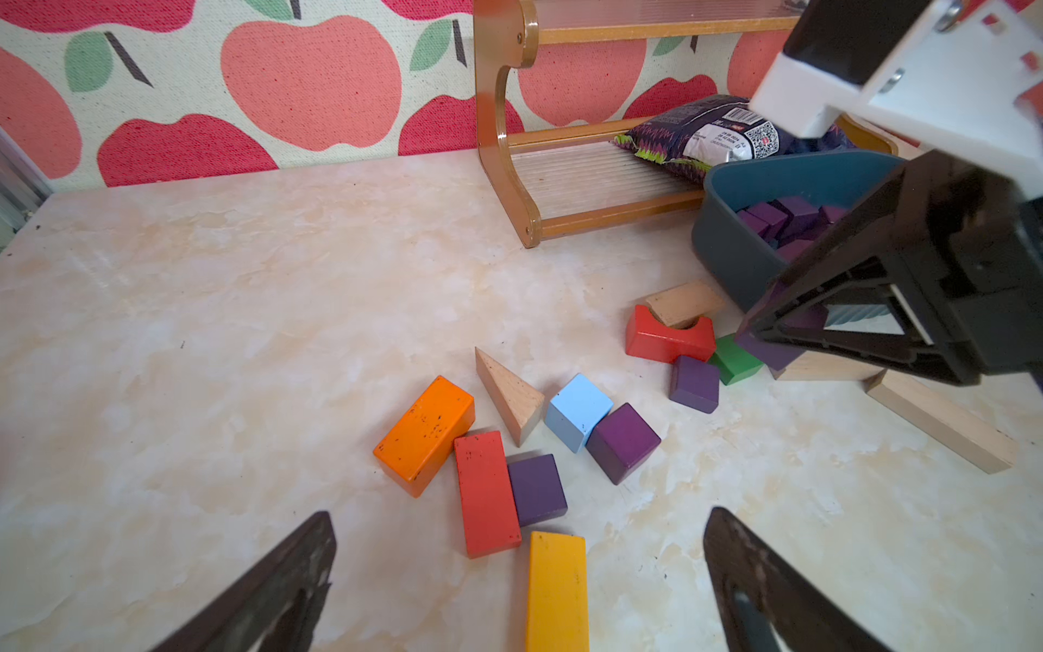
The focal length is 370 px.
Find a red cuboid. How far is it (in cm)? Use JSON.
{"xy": [484, 493], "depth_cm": 20.8}
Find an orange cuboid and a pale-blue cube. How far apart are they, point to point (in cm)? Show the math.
Orange cuboid: pixel (426, 434), depth ≈ 21.3 cm
Pale-blue cube: pixel (577, 412), depth ≈ 22.6 cm
Offset across the image ≈ 9.1 cm
Depth offset = 22.6 − 21.3 = 1.3 cm
Total distance = √(offset across the image² + depth offset²) = √(9.1² + 1.3²) = 9.2 cm
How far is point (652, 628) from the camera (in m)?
0.186
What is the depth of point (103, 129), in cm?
39.8
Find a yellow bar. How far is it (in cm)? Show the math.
Pixel: (555, 592)
Opposite edges: (528, 591), (587, 591)
Apparent size = 587 − 528 = 59 px
Real size ≈ 2.9 cm
Depth = focal length × real size / apparent size = 370 × 2.9 / 59 = 18.2 cm
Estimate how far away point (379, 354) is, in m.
0.282
